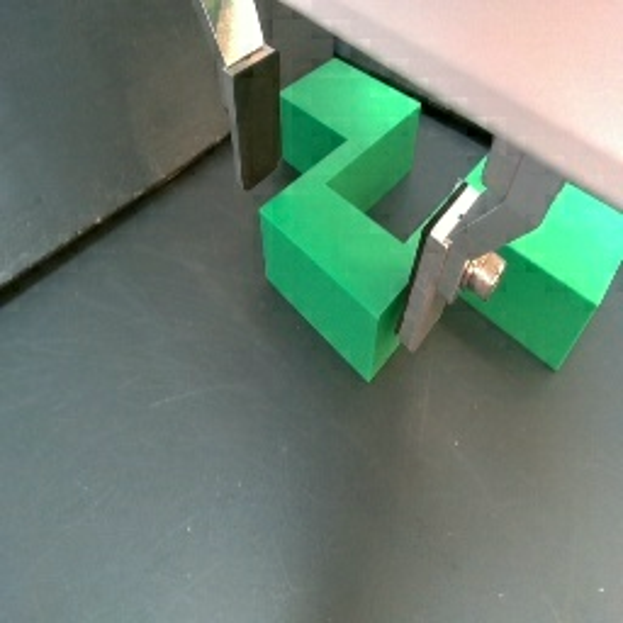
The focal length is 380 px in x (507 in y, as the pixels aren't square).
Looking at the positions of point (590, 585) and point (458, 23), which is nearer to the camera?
point (458, 23)

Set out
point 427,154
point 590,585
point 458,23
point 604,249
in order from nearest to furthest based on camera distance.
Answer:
1. point 458,23
2. point 590,585
3. point 604,249
4. point 427,154

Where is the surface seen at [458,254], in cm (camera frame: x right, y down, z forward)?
(4.4, -1.3, 10.7)

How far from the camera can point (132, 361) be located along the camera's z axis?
155 mm

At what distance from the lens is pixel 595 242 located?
14.0 centimetres

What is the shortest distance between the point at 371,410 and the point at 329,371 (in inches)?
0.78

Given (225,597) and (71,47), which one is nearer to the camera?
(225,597)

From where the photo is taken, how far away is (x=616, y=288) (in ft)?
0.555

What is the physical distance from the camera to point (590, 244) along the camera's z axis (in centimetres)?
14.0

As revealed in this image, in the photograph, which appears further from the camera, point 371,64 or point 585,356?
point 371,64

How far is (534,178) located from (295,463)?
3.75 inches

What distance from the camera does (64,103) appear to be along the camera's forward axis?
17.9 centimetres

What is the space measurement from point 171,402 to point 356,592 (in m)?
0.082

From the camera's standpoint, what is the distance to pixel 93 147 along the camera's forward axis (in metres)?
0.186

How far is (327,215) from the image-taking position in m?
0.151

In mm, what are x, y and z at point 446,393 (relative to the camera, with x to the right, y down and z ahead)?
(54, 23, 145)

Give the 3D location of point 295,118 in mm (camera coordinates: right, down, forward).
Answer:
(-4, -77, 199)

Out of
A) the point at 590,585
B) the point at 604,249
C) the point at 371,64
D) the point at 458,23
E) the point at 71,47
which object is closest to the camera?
the point at 458,23

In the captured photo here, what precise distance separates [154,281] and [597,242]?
18.2cm

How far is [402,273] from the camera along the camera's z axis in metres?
0.134

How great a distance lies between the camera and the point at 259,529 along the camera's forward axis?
0.122 meters

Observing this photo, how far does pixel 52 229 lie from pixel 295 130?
124 mm
